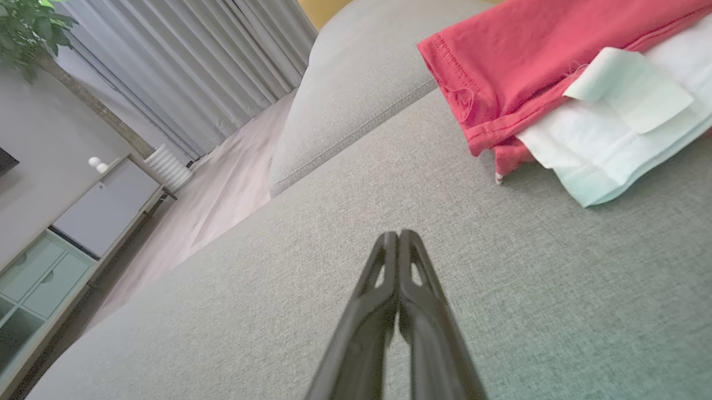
the red garment at (579, 23) or the grey sofa seat at (579, 321) in front:
the grey sofa seat
depth reading for the white fabric at (686, 115):
0.5 ft
the point at (95, 133) z-depth:
10.2 ft
the point at (60, 50) camera depth:
10.8 ft
